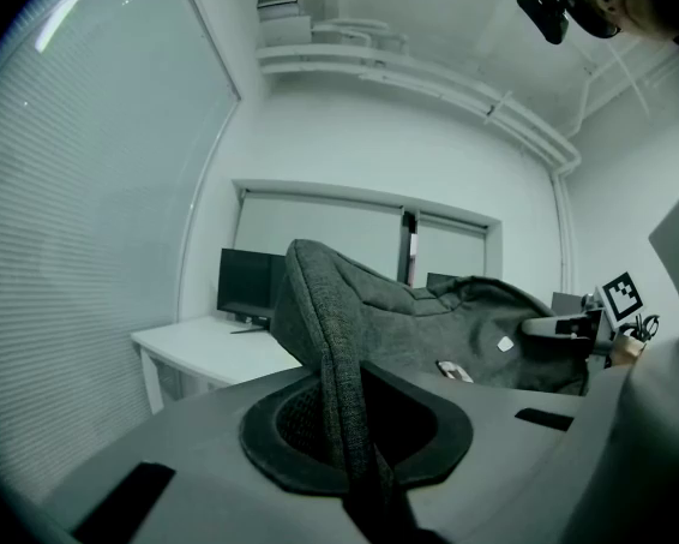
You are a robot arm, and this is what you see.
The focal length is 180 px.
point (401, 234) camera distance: 1.33 m
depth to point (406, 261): 1.38 m
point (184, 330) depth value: 0.76 m
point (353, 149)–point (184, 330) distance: 1.60 m
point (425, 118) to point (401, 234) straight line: 1.17 m
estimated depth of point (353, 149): 1.21 m
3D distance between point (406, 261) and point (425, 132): 1.15 m
